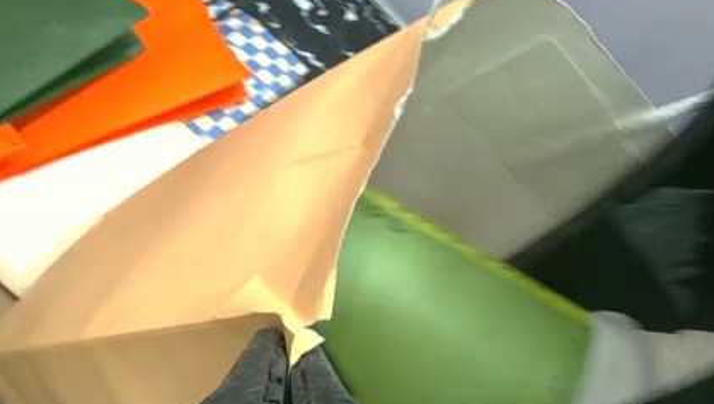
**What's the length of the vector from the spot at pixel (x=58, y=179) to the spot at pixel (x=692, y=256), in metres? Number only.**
0.320

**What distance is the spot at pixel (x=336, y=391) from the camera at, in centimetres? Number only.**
10.7

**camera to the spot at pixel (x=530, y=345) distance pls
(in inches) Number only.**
7.6

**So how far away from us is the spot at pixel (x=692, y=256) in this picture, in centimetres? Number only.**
21.7

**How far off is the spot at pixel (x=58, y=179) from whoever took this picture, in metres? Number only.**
0.399

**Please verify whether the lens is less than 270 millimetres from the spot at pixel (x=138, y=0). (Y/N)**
N.

